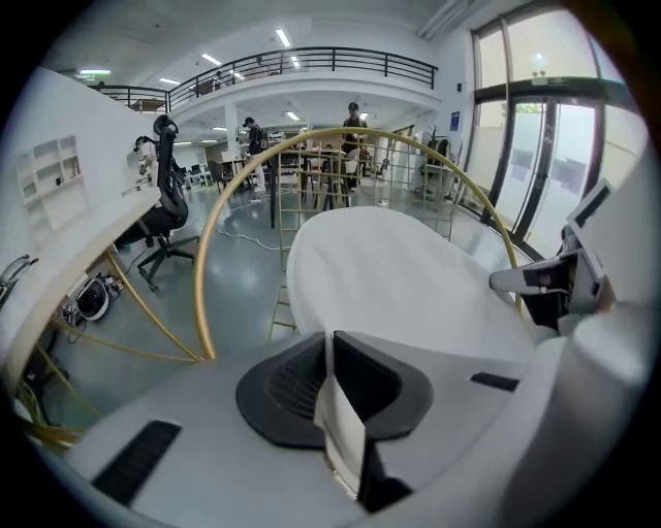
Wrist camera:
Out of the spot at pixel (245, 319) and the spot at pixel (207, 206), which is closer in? The spot at pixel (245, 319)
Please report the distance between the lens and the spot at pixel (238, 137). Around 2.98 m
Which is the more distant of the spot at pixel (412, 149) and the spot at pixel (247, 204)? The spot at pixel (412, 149)
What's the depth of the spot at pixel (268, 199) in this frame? Around 2.40 m
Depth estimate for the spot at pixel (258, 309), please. Around 0.75 m
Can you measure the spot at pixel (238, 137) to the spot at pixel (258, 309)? Around 4.41 m
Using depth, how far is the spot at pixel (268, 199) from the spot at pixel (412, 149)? Around 4.03 m
